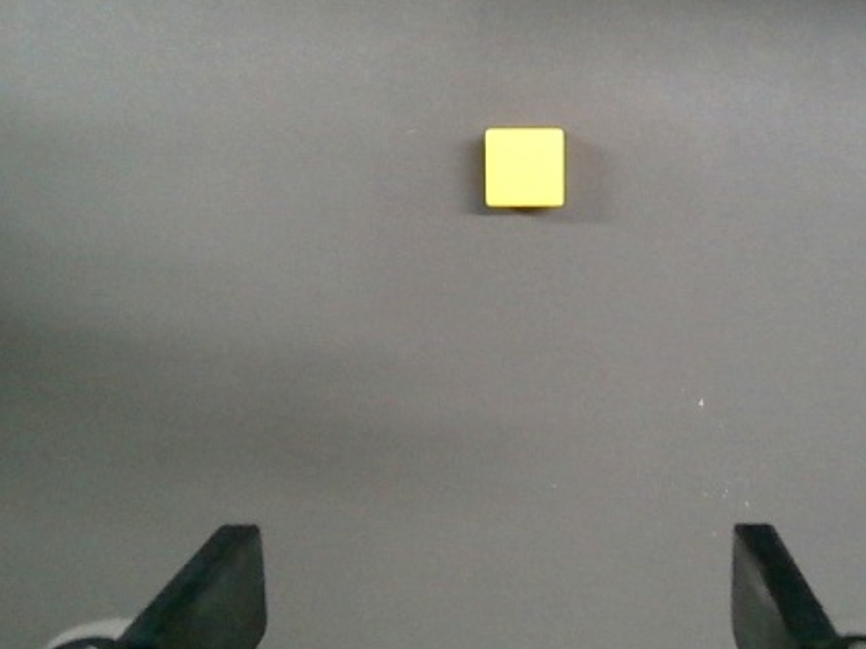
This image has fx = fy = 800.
> Give me the width of the bright yellow block at (521, 158), please.
A) 2.8 cm B) 5.0 cm C) 8.7 cm D) 1.6 cm
B) 5.0 cm
